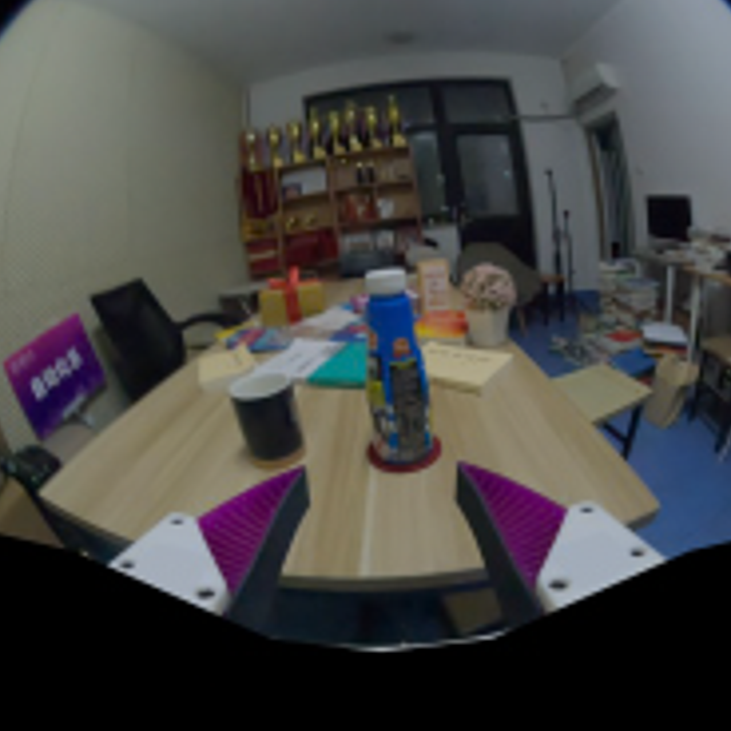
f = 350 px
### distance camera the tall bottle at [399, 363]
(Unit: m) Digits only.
0.34

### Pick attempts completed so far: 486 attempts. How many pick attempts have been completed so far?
A total of 486 attempts have been completed so far.

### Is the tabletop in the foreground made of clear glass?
No, the tabletop has a light wood-grain surface.

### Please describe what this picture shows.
The picture shows a gripper with two jaws facing a wooden table that holds a cup, a bottle, papers and other items, in a cluttered room with a shelf of trophies at the back.

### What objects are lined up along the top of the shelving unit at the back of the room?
Gold-coloured trophies.

